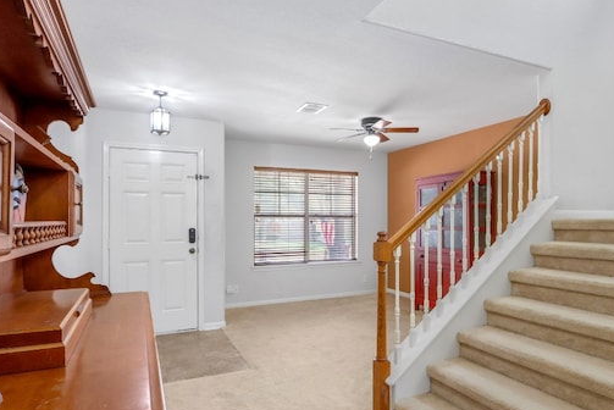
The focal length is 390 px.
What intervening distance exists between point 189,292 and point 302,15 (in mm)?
3226

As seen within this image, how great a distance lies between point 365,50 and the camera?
260 centimetres

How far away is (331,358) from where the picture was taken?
3427 millimetres

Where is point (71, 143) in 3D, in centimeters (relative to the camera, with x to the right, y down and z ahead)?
(-199, -52, 337)

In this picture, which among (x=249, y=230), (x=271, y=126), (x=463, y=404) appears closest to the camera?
(x=463, y=404)

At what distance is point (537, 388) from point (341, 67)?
2341 mm

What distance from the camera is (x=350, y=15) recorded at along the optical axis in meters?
2.15

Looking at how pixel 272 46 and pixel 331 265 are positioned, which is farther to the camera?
pixel 331 265

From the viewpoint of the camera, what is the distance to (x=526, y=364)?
198 cm

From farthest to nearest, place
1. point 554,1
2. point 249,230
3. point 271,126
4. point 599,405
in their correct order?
point 249,230, point 271,126, point 554,1, point 599,405

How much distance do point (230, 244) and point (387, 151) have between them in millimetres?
2892

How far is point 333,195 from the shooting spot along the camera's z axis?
614 centimetres

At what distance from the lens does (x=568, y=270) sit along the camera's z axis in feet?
8.13

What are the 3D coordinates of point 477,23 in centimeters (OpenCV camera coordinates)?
(112, -119, 259)

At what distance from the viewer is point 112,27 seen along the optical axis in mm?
2301

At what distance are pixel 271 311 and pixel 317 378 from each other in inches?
87.0

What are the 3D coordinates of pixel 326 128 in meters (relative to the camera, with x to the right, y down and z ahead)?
(0.24, -0.92, 4.76)

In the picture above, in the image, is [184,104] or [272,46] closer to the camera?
[272,46]

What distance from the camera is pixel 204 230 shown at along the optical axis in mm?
4420

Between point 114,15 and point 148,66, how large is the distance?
27.6 inches

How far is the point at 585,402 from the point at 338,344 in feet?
7.61

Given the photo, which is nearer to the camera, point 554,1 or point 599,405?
point 599,405

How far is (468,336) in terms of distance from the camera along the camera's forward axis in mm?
2337
